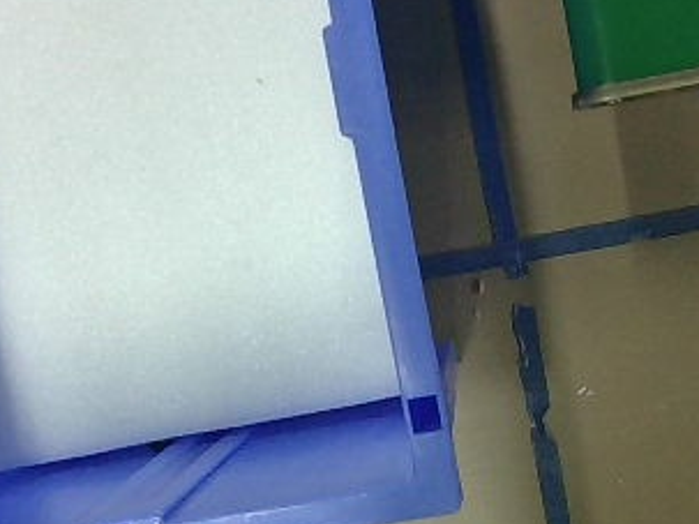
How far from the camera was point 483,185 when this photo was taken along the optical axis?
0.429m

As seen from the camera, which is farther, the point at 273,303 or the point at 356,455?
the point at 273,303

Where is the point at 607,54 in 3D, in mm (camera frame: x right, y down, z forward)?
(85, -68, 351)

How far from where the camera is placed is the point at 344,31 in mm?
305

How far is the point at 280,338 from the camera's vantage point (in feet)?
1.327

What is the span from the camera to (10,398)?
41.6cm

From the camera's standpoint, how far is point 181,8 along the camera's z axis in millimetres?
407

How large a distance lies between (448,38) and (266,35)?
0.074m

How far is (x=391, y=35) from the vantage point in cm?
43.0

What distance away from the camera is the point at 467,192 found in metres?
0.430

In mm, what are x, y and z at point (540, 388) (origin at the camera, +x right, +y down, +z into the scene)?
(78, 52, 429)

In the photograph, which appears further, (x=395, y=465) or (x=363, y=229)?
(x=363, y=229)

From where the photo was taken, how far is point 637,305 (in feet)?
1.386

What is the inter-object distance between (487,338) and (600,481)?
76 millimetres

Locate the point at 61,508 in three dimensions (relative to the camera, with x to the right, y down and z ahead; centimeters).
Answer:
(-9.6, 8.3, 36.0)

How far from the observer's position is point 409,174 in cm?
43.2

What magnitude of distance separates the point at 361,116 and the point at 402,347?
6.6 centimetres

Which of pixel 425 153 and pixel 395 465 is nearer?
pixel 395 465

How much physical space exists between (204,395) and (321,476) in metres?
0.089

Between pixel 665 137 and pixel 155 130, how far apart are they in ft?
0.644

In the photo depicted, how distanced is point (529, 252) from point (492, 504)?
0.346ft
